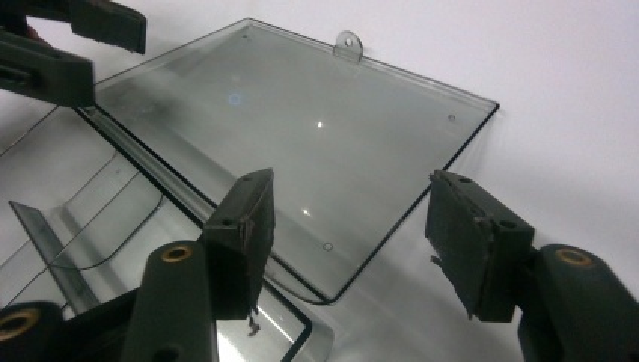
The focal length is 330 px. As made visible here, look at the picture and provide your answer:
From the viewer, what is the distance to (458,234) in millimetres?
81

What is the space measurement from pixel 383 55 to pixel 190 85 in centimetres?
13.1

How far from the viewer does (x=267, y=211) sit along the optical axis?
9.1 cm

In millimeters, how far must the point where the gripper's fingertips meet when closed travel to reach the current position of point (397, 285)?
44

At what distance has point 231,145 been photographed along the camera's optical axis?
18.9cm

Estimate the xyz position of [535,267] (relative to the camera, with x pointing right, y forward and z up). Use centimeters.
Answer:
(4.4, 6.5, -1.7)

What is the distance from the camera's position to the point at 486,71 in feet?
0.553

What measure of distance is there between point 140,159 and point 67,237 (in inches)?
3.68

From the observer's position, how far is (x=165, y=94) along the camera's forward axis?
0.746 feet

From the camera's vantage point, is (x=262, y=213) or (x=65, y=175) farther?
(x=65, y=175)

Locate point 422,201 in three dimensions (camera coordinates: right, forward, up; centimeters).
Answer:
(4.6, 14.5, -0.9)

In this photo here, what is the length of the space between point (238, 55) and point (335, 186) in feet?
0.426

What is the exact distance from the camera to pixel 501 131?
150 mm

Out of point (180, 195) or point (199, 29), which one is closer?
point (180, 195)

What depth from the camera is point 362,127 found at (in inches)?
6.75

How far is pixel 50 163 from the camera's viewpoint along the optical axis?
0.223 metres

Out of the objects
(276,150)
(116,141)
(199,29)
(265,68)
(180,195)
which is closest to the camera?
(180,195)

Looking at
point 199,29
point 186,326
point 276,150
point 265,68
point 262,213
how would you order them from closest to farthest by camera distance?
point 186,326
point 262,213
point 276,150
point 265,68
point 199,29

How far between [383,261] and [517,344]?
0.053m

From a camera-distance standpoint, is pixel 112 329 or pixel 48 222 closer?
pixel 112 329

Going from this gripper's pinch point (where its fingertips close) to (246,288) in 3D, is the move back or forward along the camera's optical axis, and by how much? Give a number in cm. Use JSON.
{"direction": "back", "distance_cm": 3.9}

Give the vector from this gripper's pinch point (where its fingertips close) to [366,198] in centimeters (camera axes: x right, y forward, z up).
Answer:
(1.4, 3.9, 0.1)

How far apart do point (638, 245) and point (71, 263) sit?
9.63 inches

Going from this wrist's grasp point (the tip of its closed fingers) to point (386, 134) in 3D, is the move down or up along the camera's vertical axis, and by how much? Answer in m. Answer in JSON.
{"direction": "up", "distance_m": 0.032}

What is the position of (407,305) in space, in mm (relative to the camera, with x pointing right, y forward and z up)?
(35, 126, -48)

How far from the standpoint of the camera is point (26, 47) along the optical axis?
131 mm

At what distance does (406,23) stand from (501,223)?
0.170m
